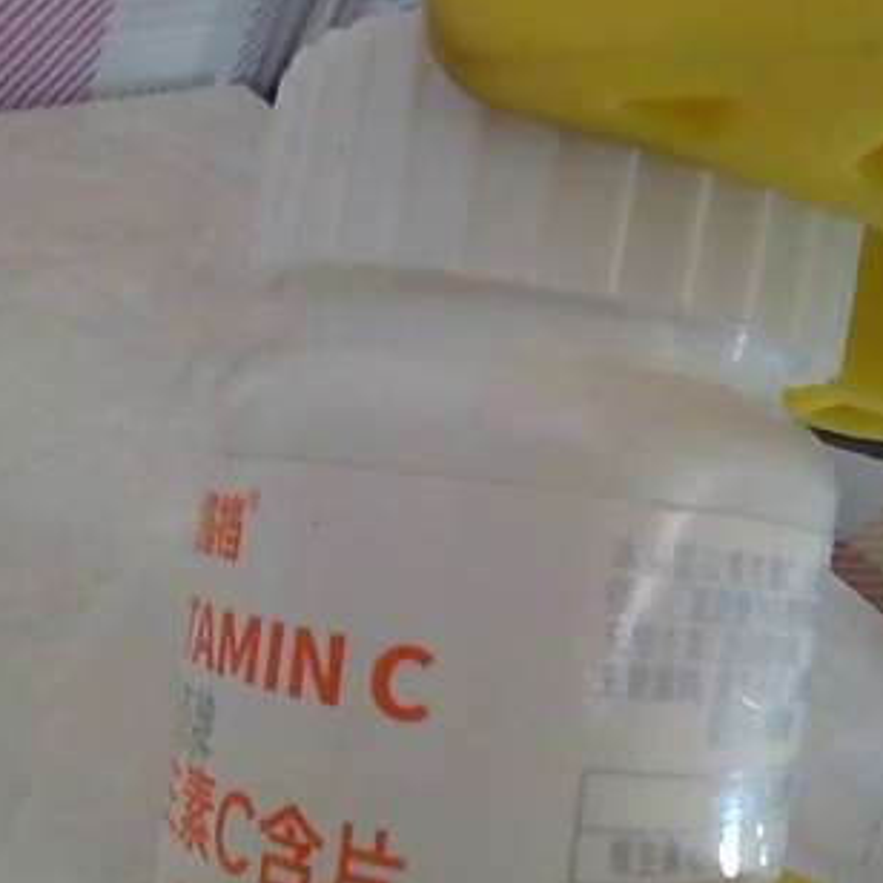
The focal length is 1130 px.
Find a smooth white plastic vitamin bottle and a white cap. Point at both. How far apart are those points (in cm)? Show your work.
Smooth white plastic vitamin bottle: at (517, 523), depth ≈ 6.5 cm
White cap: at (397, 176), depth ≈ 6.8 cm
Difference across the image ≈ 2.2 cm
Depth difference = 6.8 - 6.5 = 0.3 cm
Total distance = √(difference across the image² + depth difference²) = √(2.2² + 0.3²) = 2.2 cm
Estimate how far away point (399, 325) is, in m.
0.069
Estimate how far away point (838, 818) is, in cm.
48.1
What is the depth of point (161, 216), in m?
0.555
